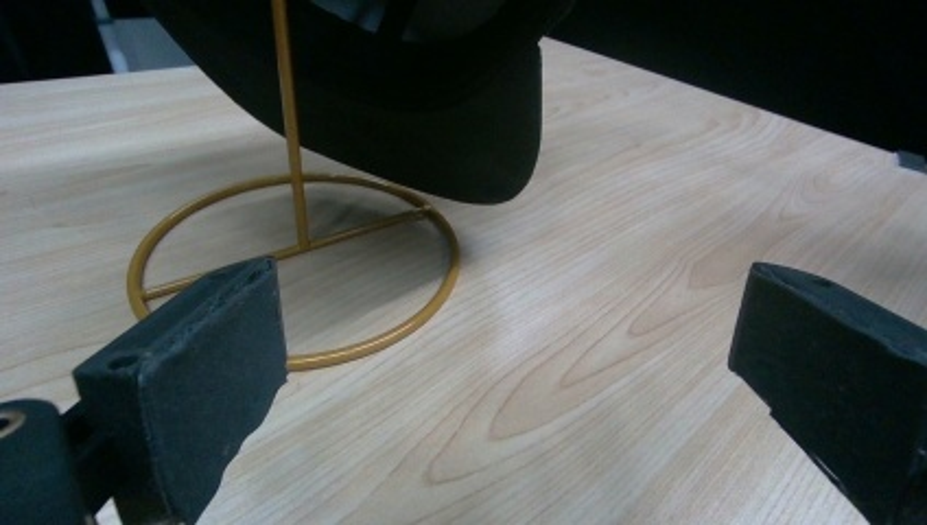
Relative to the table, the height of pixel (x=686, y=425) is zero centimetres.
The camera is fifteen centimetres above the table.
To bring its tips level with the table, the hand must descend eight centimetres.
